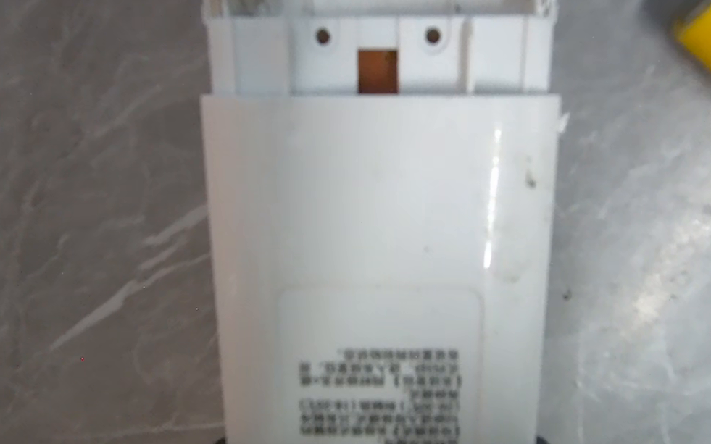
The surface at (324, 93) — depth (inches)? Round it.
roughly 3 in
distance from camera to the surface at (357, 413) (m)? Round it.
roughly 0.08 m
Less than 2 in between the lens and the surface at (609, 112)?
no
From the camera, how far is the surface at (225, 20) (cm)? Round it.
roughly 7 cm
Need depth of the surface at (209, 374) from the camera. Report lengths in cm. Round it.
roughly 12 cm
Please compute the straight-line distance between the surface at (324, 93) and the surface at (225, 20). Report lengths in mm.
roughly 17 mm
